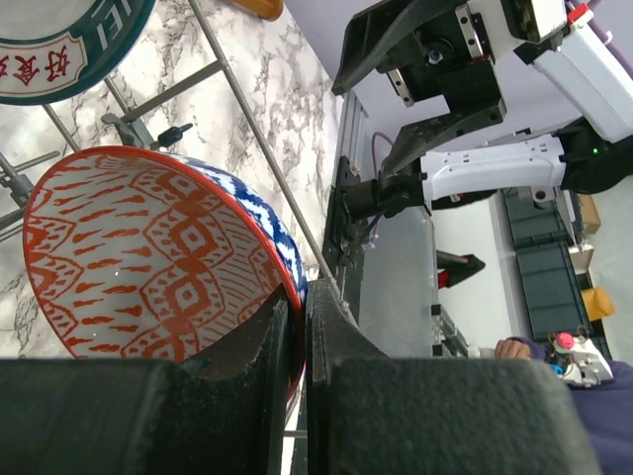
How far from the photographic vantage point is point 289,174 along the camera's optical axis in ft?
1.819

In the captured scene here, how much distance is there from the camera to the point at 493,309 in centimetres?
245.8

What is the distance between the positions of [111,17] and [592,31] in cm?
46.3

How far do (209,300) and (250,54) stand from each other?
460 mm

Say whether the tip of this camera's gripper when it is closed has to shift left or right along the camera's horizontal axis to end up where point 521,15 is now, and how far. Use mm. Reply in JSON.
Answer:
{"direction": "right", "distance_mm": 167}

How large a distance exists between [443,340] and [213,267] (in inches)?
38.41

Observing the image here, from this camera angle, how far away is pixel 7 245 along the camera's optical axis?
0.790 feet

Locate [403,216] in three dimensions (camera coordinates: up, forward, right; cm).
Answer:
(6.6, 97.3, 20.8)

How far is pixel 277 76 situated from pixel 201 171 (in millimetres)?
520

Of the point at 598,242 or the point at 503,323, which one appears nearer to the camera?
the point at 503,323

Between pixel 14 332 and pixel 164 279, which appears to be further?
pixel 14 332

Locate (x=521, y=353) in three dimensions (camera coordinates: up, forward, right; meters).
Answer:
(-0.292, 1.012, 0.530)

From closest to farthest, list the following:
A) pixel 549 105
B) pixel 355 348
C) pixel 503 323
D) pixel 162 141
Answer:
pixel 355 348
pixel 162 141
pixel 549 105
pixel 503 323

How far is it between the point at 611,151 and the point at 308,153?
16.24 inches

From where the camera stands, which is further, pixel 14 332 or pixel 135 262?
pixel 14 332

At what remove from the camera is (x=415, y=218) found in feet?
3.521

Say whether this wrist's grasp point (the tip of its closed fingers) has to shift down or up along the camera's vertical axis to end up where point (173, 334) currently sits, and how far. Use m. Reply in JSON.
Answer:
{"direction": "down", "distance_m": 0.024}

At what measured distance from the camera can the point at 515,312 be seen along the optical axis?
237.4cm

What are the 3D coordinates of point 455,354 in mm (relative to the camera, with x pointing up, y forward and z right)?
(-328, 1132, 397)

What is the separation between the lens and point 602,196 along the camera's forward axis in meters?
2.690

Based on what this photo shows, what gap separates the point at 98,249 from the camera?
0.543ft

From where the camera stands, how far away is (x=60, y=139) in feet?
0.933

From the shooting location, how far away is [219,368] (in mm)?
71

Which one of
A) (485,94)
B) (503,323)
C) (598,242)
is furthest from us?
(598,242)

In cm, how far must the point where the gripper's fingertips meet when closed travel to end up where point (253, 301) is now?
2.9

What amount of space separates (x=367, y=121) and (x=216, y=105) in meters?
0.511

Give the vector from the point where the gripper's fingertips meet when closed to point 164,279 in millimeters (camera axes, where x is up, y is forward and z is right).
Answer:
(2, 28, -64)
